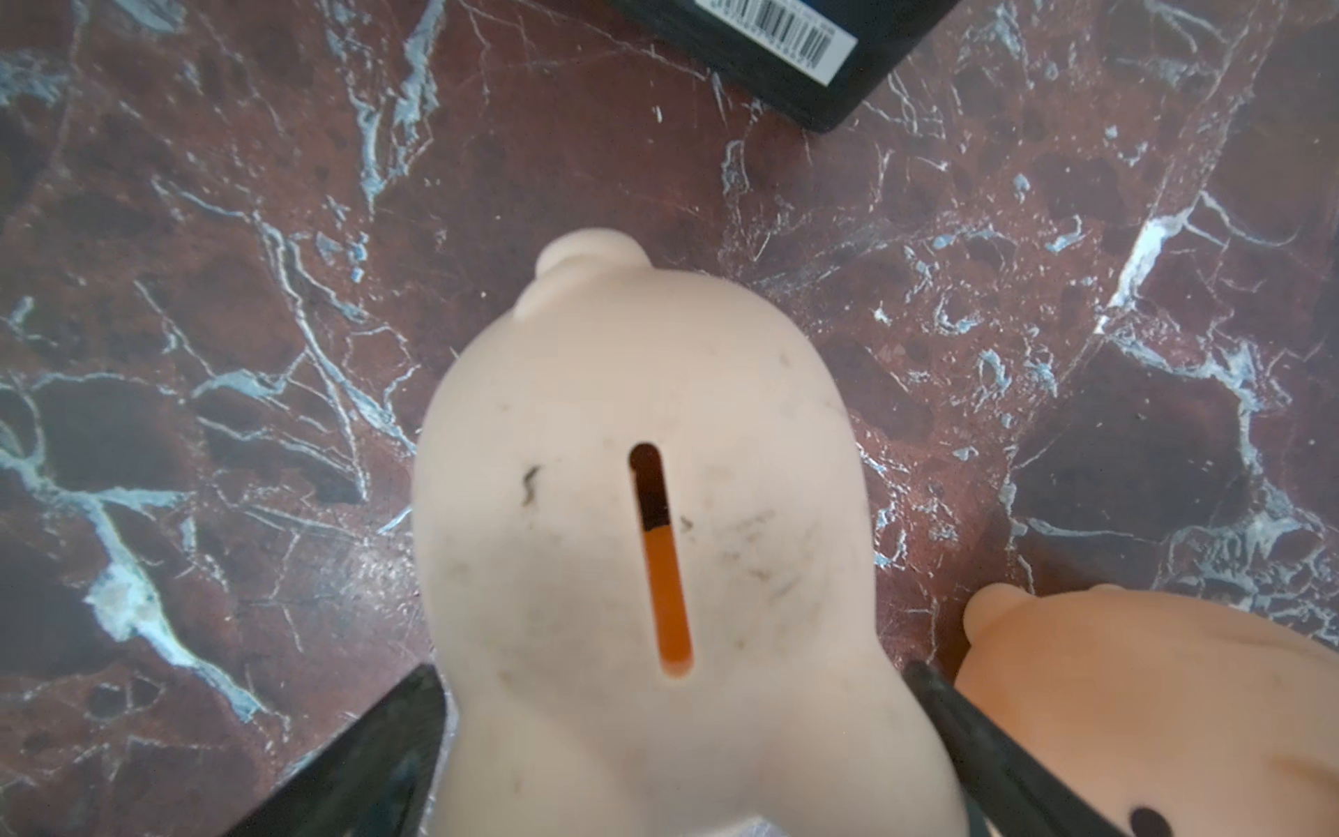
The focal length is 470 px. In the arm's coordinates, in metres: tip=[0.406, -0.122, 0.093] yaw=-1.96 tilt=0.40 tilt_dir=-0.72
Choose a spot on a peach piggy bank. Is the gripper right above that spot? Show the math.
Peach piggy bank: at (1158, 717)
Where the gripper would land: (639, 545)
Gap right in the image ≈ 0.117 m
Gap up in the image ≈ -0.018 m
Image right, in the arm's axes = (cos(yaw), sin(yaw)) = (cos(-1.96), sin(-1.96)) = (-0.379, -0.925)
Image up, in the arm's axes = (-sin(yaw), cos(yaw)) = (0.925, -0.379)
Move = gap right × image right + gap up × image up = 0.117 × (-0.379, -0.925) + (-0.018) × (0.925, -0.379) = (-0.061, -0.101) m
Target = tip + move = (0.406, -0.122) + (-0.061, -0.101) = (0.345, -0.223) m
Length of the move = √((-0.061)² + (-0.101)²) = 0.118 m
Lined up (within 0.02 m)? 0.118 ≥ 0.02, so no
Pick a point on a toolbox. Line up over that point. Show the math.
Toolbox: at (768, 44)
Where the gripper would land: (639, 545)
Gap right in the image ≈ 0.033 m
Gap up in the image ≈ 0.141 m
Image right, in the arm's axes = (cos(yaw), sin(yaw)) = (cos(-1.96), sin(-1.96)) = (-0.379, -0.925)
Image up, in the arm's axes = (-sin(yaw), cos(yaw)) = (0.925, -0.379)
Move = gap right × image right + gap up × image up = 0.033 × (-0.379, -0.925) + 0.141 × (0.925, -0.379) = (0.118, -0.084) m
Target = tip + move = (0.406, -0.122) + (0.118, -0.084) = (0.524, -0.206) m
Length of the move = √(0.118² + (-0.084)²) = 0.145 m
Lined up to begin with (within 0.02 m)? 0.145 ≥ 0.02, so no
